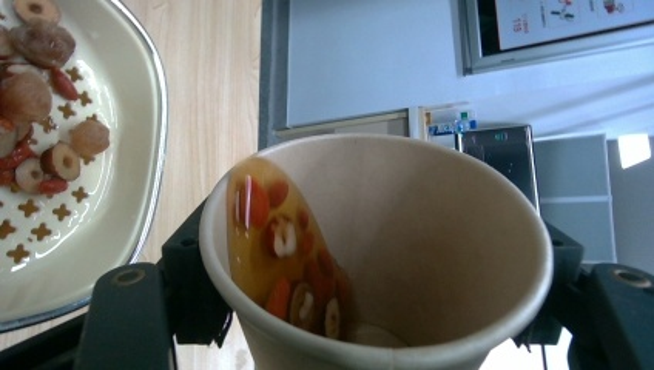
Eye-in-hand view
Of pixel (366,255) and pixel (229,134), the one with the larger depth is pixel (229,134).
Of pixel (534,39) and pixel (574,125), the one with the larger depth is pixel (574,125).
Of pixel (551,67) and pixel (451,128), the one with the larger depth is pixel (451,128).
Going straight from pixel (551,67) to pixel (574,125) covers 2 feet.
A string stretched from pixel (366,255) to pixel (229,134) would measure 1 foot.
